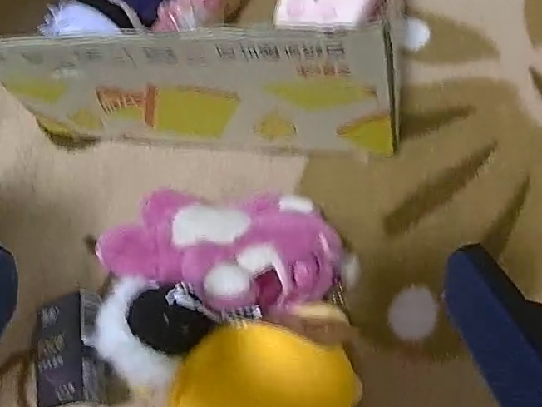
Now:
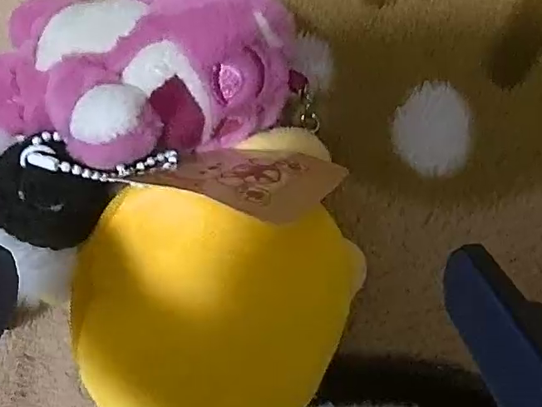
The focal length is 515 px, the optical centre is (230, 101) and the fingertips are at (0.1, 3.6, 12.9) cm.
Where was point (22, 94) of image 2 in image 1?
[160, 256]
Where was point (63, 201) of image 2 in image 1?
[188, 326]
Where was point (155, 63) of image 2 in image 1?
[259, 256]
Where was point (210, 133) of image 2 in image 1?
[283, 300]
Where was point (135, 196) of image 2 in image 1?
[235, 327]
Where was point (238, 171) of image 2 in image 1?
[296, 323]
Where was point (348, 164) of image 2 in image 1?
[359, 327]
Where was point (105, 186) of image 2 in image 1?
[214, 321]
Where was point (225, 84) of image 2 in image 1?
[297, 274]
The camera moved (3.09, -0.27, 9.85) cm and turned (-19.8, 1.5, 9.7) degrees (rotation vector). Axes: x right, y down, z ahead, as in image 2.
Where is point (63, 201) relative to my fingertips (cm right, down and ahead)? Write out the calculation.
Same point in image 1: (188, 326)
Lens distortion: noticeable, but triangulation still works here
With the camera's turn undone = (188, 326) rotated by (19.8, -1.5, -9.7) degrees = (199, 141)
Shift in x = 199 - 63 = 136 px
Pixels from centre = 199 - 230 = -31 px
Depth = (focal length * move right - pixels from centre * move ahead) / shift = (515 * 3.09 - (-31) * 9.85) / 136 = (1591.35 - (-305.35)) / 136 = 1896.7 / 136 = 13.9 cm
Right of the camera ≈ -4.8 cm
Down from the camera ≈ 2.9 cm
From the fingertips = (right, down, depth) - fingertips = (-4.8, 2.9, 13.9) - (0.1, 3.6, 12.9) = (-4.9, -0.7, 1.0) cm
If I closed now, would that point be between the fingertips? maybe
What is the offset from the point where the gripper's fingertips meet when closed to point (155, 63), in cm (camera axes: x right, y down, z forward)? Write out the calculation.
Same point in image 1: (259, 256)
Lens distortion: small
With the camera's turn undone = (259, 256) rotated by (19.8, -1.5, -9.7) degrees = (254, 69)
Shift in x = 254 - 155 = 99 px
Pixels from centre = 254 - 230 = 24 px
Depth = (focal length * move right - pixels from centre * move ahead) / shift = (515 * 3.09 - 24 * 9.85) / 99 = (1591.35 - 236.4) / 99 = 1354.95 / 99 = 13.7 cm
Right of the camera = (x - centre x) * depth / focal length = (155 - 230) * 13.7 / 515 = -2.0 cm
Down from the camera = (y - centre y) * depth / focal length = (63 - 101) * 13.7 / 515 = -1.0 cm
From the fingertips = (right, down, depth) - fingertips = (-2.0, -1.0, 13.7) - (0.1, 3.6, 12.9) = (-2.1, -4.6, 0.8) cm
If I closed now, would that point be between the fingertips? no
